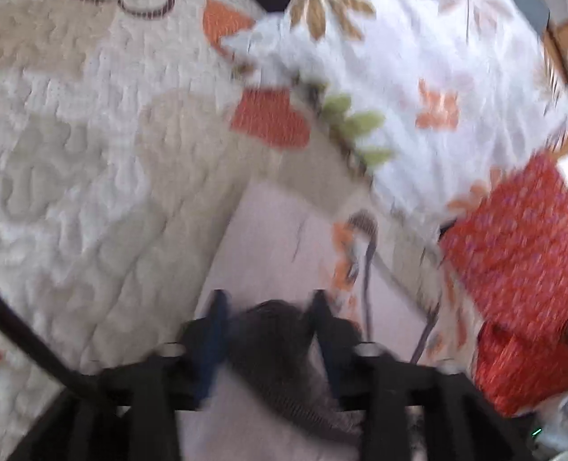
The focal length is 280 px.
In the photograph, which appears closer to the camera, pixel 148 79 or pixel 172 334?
pixel 172 334

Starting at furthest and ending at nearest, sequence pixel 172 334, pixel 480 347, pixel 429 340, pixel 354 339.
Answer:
pixel 480 347 > pixel 429 340 > pixel 172 334 > pixel 354 339

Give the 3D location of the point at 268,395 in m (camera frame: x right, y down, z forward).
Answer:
(-0.008, 0.095, 0.138)

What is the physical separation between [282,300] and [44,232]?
0.16 m

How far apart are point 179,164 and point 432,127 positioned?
0.891ft

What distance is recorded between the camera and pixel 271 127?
23.4 cm

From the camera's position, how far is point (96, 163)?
123mm

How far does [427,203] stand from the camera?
1.128 feet

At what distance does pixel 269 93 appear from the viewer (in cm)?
24.3

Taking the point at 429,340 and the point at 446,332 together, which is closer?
the point at 429,340

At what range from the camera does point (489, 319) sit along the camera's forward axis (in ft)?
2.06

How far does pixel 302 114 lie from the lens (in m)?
0.27

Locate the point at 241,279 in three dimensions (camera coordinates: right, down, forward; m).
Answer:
(-0.027, 0.032, 0.173)

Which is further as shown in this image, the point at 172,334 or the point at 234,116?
the point at 234,116

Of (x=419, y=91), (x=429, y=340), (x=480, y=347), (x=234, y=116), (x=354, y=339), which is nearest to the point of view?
(x=354, y=339)

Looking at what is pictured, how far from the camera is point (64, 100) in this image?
0.11 metres

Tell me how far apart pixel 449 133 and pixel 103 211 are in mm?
351

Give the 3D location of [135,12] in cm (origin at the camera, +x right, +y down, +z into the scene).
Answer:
(-12.4, -18.5, 15.2)

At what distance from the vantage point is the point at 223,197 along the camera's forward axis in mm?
185

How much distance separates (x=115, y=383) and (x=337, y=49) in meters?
0.32

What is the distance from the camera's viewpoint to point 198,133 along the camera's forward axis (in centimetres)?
17.9

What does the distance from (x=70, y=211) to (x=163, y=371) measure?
99 mm

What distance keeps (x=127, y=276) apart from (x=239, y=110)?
159mm
